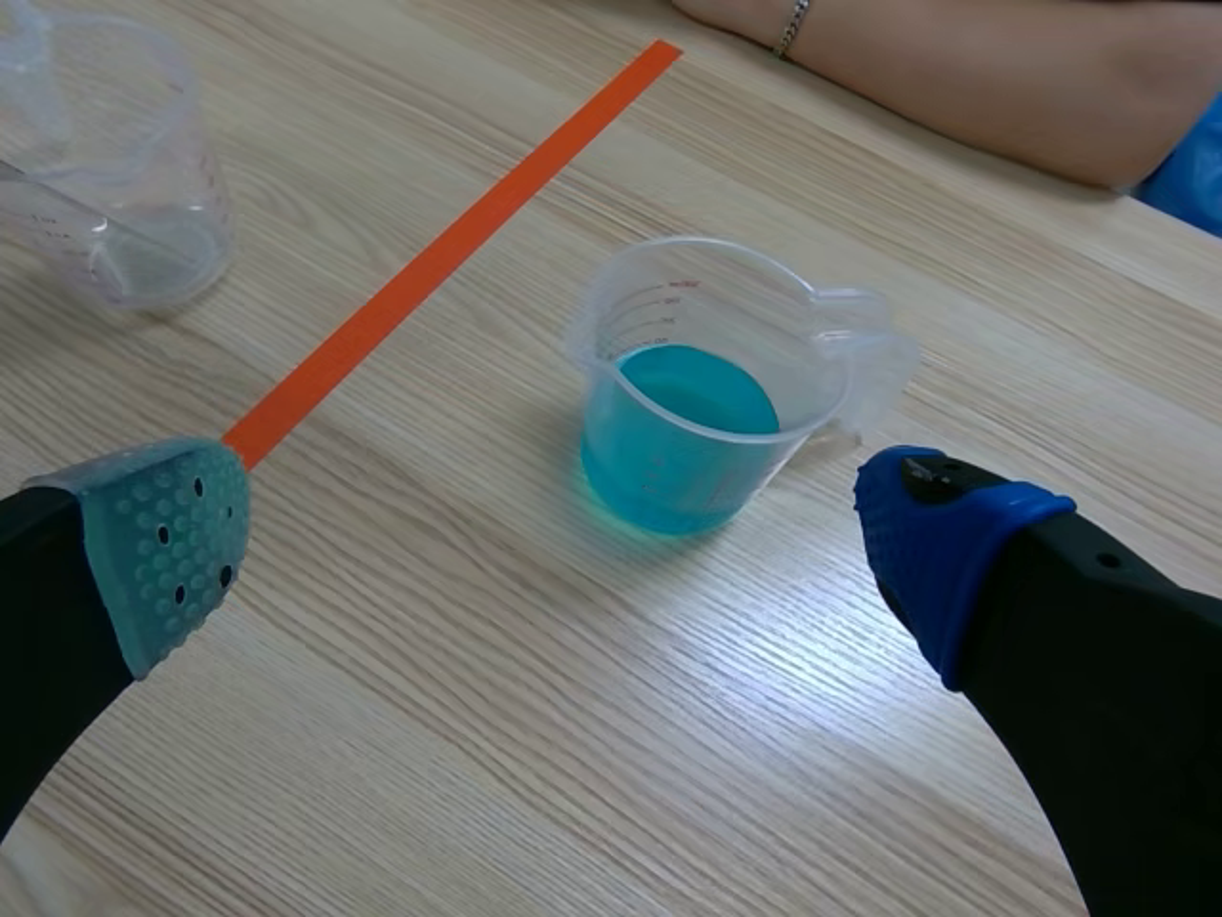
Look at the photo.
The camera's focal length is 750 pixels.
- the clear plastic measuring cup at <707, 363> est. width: 107 mm.
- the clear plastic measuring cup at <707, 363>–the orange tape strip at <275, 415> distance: 184 mm.
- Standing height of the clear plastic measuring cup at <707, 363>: 88 mm.
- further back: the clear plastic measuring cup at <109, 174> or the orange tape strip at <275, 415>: The orange tape strip.
